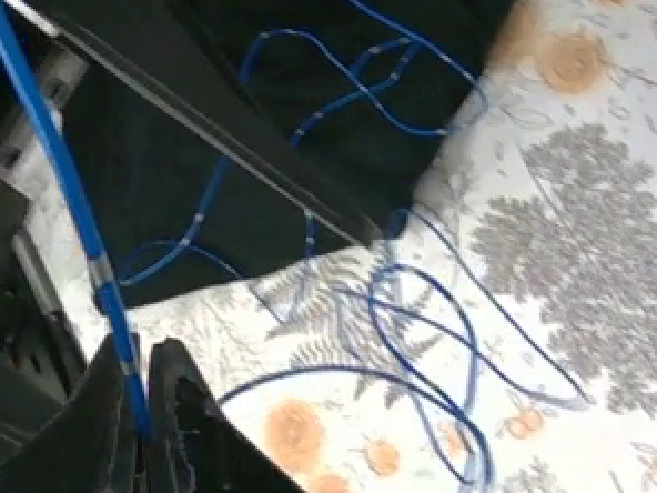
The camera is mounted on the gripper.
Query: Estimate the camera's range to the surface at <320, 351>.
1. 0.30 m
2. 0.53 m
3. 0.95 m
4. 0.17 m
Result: 2
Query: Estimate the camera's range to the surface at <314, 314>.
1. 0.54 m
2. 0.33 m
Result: 1
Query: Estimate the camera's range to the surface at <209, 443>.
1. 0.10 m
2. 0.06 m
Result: 1
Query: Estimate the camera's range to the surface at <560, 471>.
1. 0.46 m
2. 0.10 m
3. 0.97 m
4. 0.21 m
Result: 1
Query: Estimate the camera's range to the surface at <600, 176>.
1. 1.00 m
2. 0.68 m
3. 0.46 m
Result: 3
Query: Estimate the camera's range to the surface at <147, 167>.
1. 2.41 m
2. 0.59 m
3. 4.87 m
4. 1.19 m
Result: 2
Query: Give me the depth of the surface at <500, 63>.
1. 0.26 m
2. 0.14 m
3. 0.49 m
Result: 3
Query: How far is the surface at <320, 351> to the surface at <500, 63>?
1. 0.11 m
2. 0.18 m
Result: 2
